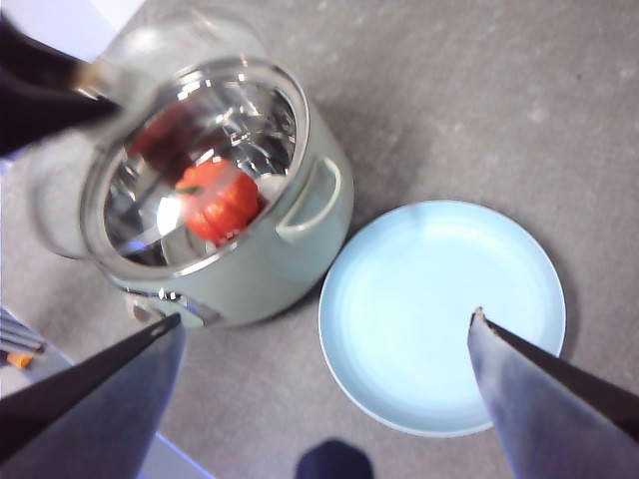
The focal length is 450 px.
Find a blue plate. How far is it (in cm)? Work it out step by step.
Position in the image: (439, 314)
Edges: (354, 403), (520, 227)
Size in the image = √((520 - 354)² + (403 - 227)²) = 242 px
True size ≈ 19.9 cm
Depth = focal length · true size / size in the image = 450 · 19.9 / 242 = 37.0 cm
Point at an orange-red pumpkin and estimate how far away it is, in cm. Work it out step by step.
Position in the image: (222, 203)
Edges: (188, 226), (242, 172)
Size in the image = √((242 - 188)² + (226 - 172)²) = 76 px
True size ≈ 7.1 cm
Depth = focal length · true size / size in the image = 450 · 7.1 / 76 = 42.0 cm
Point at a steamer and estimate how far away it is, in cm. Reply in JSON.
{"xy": [291, 250], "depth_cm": 37.2}
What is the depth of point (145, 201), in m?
0.472
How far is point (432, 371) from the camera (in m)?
0.372
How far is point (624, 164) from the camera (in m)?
0.393
